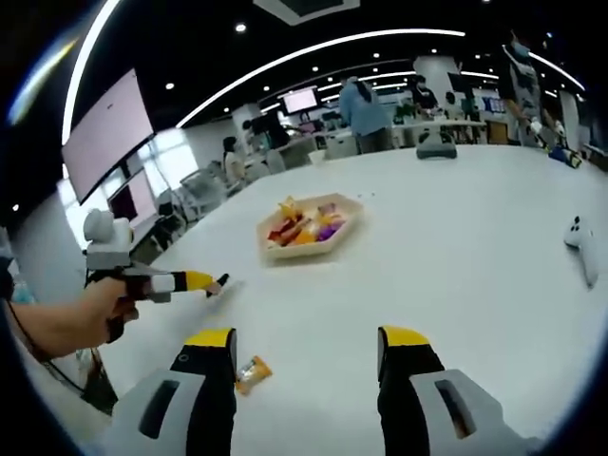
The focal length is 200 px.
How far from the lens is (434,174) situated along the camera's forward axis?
47.1cm

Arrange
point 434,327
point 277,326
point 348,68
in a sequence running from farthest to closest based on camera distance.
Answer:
point 348,68
point 277,326
point 434,327

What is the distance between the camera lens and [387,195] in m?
0.440

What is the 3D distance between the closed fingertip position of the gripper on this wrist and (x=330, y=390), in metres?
0.081

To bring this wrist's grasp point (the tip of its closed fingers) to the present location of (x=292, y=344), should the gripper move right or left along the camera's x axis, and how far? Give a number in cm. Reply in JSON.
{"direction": "left", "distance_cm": 2.8}

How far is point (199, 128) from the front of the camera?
13.846 ft

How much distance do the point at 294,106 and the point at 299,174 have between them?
86.87 inches

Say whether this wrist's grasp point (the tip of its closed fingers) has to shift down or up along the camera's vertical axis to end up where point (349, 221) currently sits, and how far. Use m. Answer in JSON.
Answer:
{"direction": "up", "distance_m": 0.078}

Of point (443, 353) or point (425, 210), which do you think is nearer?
point (443, 353)

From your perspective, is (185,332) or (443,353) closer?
(443,353)

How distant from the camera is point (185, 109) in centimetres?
341.3

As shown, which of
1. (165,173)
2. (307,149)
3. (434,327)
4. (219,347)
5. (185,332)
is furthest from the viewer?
(165,173)

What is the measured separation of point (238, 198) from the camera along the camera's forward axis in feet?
3.019

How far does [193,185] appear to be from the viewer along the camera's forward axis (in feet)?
6.087

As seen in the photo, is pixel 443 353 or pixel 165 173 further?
pixel 165 173

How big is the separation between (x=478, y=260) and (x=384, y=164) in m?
0.571

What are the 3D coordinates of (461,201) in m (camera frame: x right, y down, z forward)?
(0.310, -0.068, 0.316)

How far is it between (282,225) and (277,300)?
20.3 centimetres

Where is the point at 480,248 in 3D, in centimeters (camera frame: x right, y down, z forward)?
(24.3, 1.8, 20.6)

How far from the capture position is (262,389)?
150 mm

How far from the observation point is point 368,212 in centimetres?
39.8

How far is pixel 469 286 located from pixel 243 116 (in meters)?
6.008

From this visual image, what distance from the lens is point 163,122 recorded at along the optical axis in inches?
126.65

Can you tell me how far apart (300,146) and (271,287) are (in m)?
2.034

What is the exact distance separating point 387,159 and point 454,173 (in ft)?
1.106

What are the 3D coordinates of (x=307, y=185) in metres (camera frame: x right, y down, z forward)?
(-0.002, -0.179, 0.706)

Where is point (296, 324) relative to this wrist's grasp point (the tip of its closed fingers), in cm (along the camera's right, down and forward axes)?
(-2.4, 4.7, 8.9)
